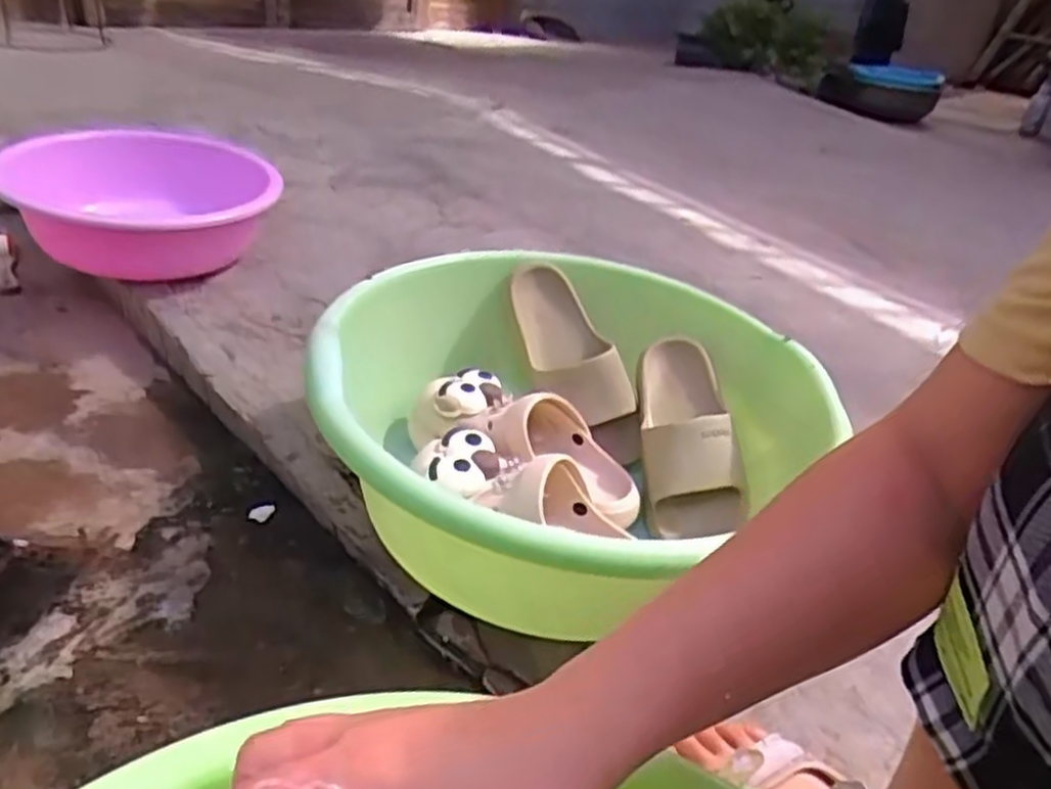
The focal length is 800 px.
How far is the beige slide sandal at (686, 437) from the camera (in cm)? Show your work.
Edges: (682, 337), (699, 537)
True size ≈ 19.6 cm
Size in the image = √((699 - 682)² + (537 - 337)²) = 201 px
Distance from the camera = focal length · true size / size in the image = 800 · 19.6 / 201 = 78.0 cm
